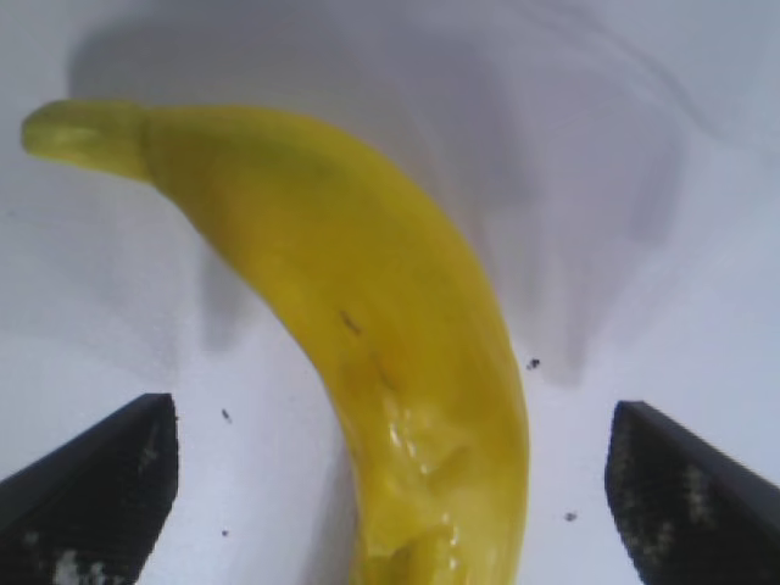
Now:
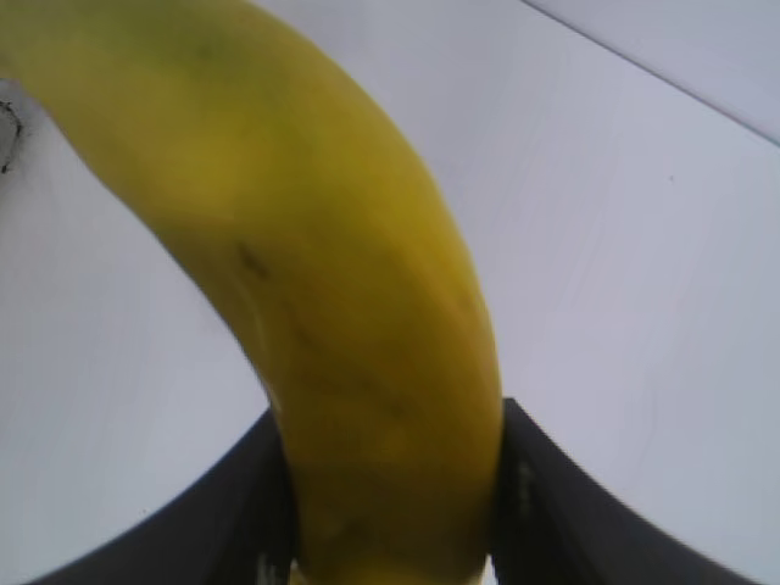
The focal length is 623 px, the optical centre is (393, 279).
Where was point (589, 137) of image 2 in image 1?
out of view
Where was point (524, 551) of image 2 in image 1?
on the gripper
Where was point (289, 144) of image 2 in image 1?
moved
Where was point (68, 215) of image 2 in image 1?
out of view
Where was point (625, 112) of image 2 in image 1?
out of view
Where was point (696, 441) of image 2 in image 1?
out of view
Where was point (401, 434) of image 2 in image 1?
moved
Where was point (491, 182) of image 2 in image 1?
out of view
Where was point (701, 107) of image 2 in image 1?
out of view
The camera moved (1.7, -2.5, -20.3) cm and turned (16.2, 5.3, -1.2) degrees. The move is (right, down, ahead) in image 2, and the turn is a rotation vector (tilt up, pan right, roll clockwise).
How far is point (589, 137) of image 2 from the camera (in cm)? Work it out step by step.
Same point in image 1: out of view, so can't triangulate
Depth by eye ≈ 35.2 cm
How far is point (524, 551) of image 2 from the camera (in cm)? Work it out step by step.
Same point in image 1: it moves with the camera, so can't triangulate
Depth by eye ≈ 9.1 cm
